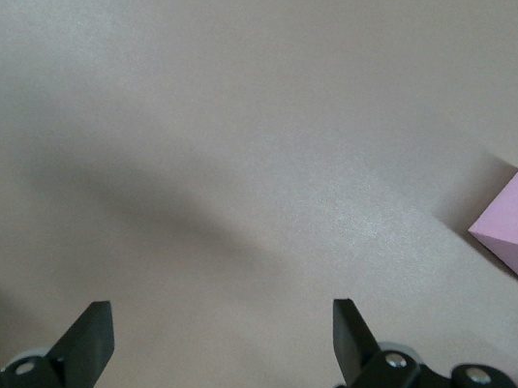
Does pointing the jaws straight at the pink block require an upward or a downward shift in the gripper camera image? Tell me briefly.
Needs to go up.
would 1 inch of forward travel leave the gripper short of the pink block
yes
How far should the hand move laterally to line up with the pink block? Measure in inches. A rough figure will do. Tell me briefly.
About 7 inches right, I think.
